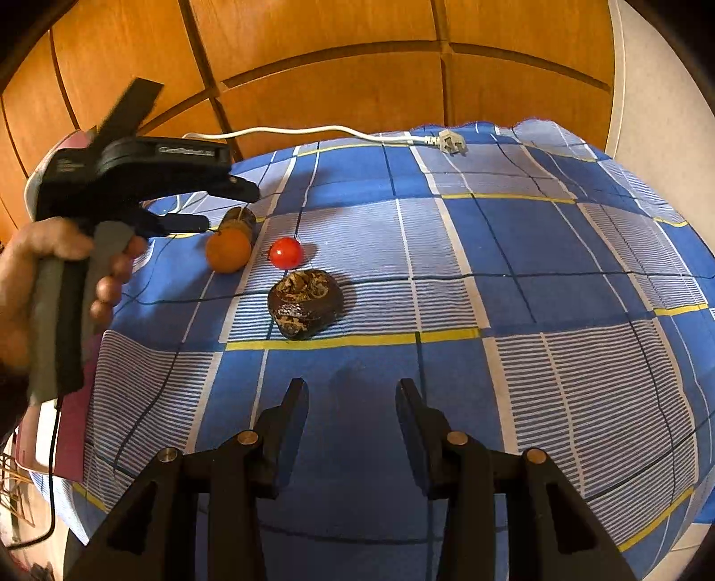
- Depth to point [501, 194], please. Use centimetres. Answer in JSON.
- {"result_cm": 23.2}
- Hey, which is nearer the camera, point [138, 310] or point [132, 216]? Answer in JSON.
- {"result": "point [132, 216]"}
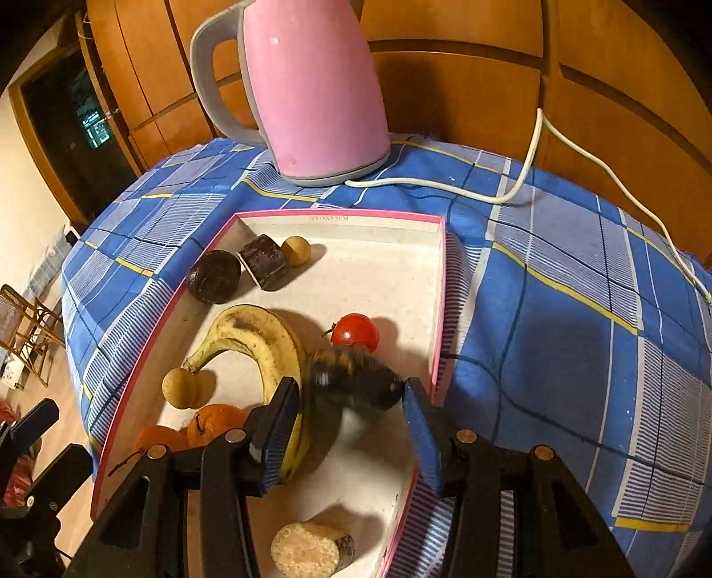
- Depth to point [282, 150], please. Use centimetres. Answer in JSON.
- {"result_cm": 25.7}
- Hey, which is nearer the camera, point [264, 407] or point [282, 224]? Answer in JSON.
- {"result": "point [264, 407]"}
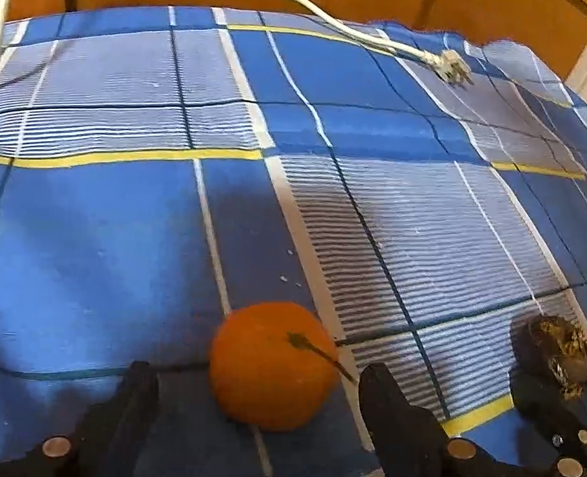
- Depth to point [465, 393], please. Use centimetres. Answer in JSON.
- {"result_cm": 15.0}
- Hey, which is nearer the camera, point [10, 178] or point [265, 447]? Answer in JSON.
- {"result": "point [265, 447]"}
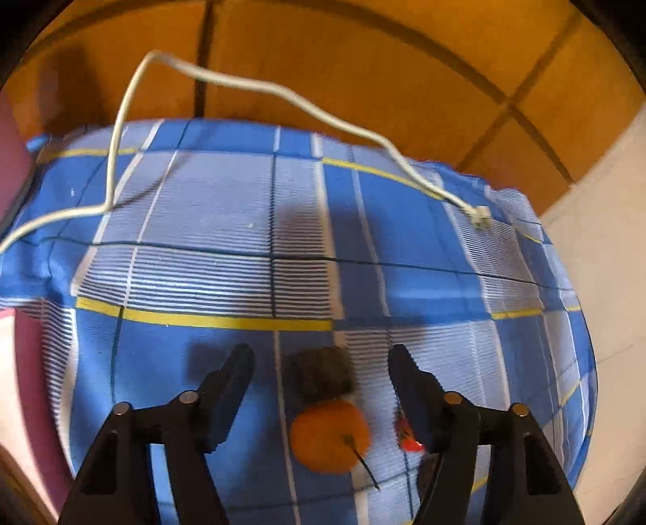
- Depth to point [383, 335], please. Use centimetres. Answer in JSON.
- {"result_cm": 16.2}
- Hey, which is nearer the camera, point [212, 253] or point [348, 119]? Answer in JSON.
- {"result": "point [212, 253]"}
